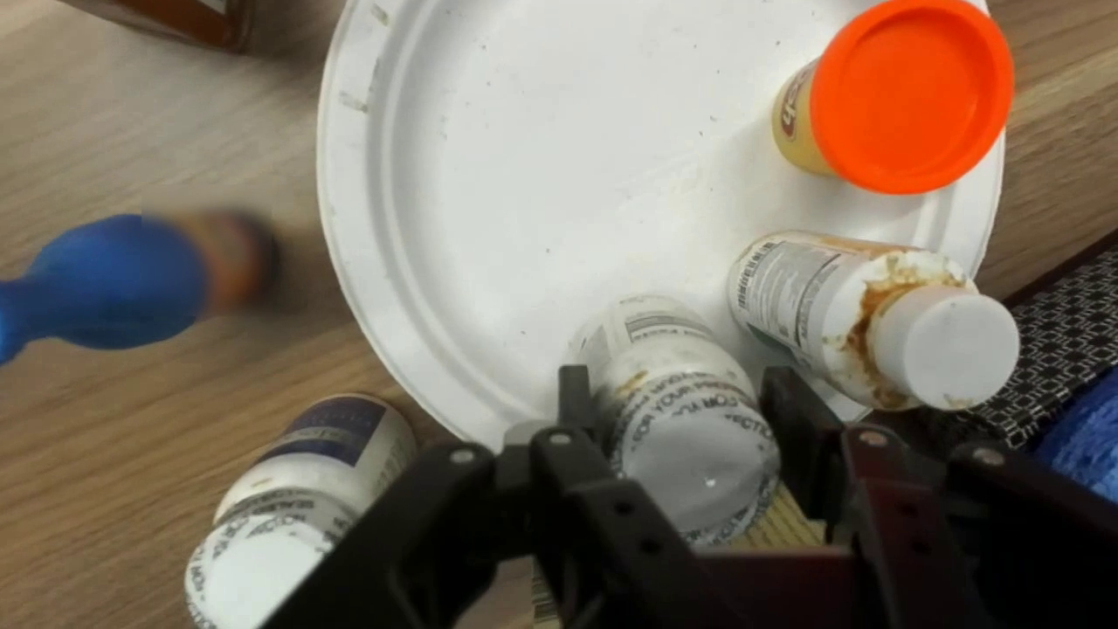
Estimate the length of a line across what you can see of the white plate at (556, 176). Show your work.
Physical size ≈ 21.5 cm
Opposite edges: (323, 223), (991, 223)
Size in the image = 991 - 323 = 668 px
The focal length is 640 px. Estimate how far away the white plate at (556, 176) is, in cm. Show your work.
Depth = focal length · physical size / size in the image = 640 · 21.5 / 668 = 20.6 cm
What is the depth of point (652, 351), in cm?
16.1
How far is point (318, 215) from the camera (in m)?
0.214
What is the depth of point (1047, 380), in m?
0.188
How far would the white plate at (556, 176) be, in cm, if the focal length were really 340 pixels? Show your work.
Depth = focal length · physical size / size in the image = 340 · 21.5 / 668 = 10.9 cm
